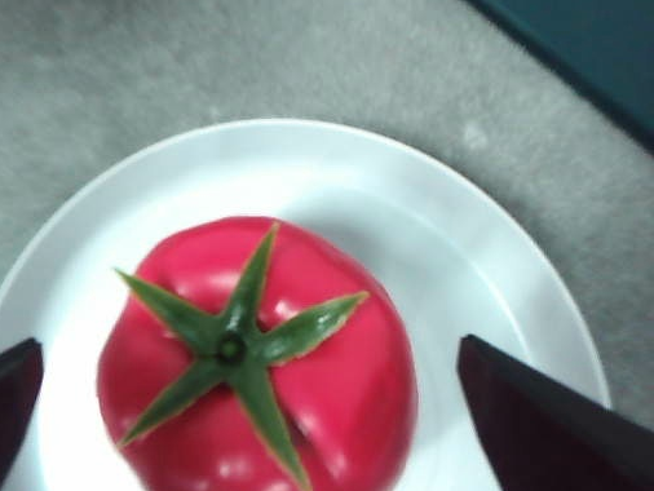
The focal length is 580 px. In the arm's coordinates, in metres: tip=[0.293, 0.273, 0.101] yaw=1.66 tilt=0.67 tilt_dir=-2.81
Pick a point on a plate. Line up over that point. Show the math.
Plate: at (474, 243)
Where the gripper would land: (255, 355)
Error right in the image ≈ 0.057 m
Error up in the image ≈ 0.036 m
Image right, in the arm's axes = (cos(yaw), sin(yaw)) = (cos(1.66), sin(1.66)) = (-0.089, 0.996)
Image up, in the arm's axes = (-sin(yaw), cos(yaw)) = (-0.996, -0.089)
Move = error right × image right + error up × image up = 0.057 × (-0.089, 0.996) + 0.036 × (-0.996, -0.089) = (-0.041, 0.054) m
Goal = tip + move = (0.293, 0.273) + (-0.041, 0.054) = (0.252, 0.327) m
Length of the move = √((-0.041)² + 0.054²) = 0.068 m
Already lined up (within 0.02 m)? 0.068 ≥ 0.02, so no
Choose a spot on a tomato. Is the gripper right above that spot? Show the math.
Tomato: at (260, 372)
Where the gripper would land: (255, 355)
Error right in the image ≈ 0.002 m
Error up in the image ≈ -0.003 m
Image right, in the arm's axes = (cos(yaw), sin(yaw)) = (cos(1.66), sin(1.66)) = (-0.089, 0.996)
Image up, in the arm's axes = (-sin(yaw), cos(yaw)) = (-0.996, -0.089)
Move = error right × image right + error up × image up = 0.002 × (-0.089, 0.996) + (-0.003) × (-0.996, -0.089) = (0.003, 0.002) m
Goal = tip + move = (0.293, 0.273) + (0.003, 0.002) = (0.296, 0.275) m
Length of the move = √(0.003² + 0.002²) = 0.004 m
Lined up (within 0.02 m)? 0.004 < 0.02, so yes
